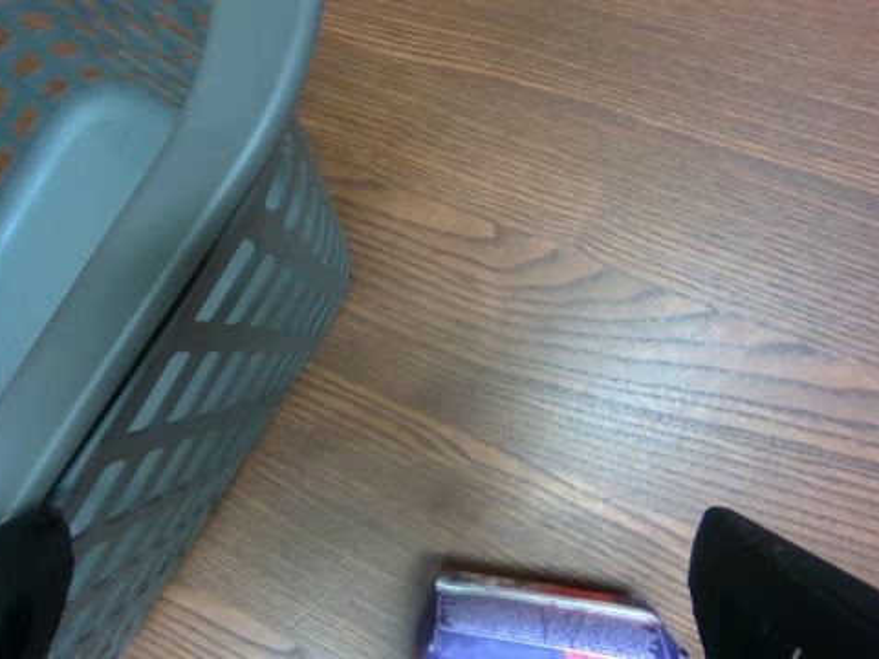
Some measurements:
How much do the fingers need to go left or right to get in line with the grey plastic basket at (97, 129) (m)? It's 0.184 m left.
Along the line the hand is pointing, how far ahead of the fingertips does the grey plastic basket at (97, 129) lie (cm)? 34.4 cm.
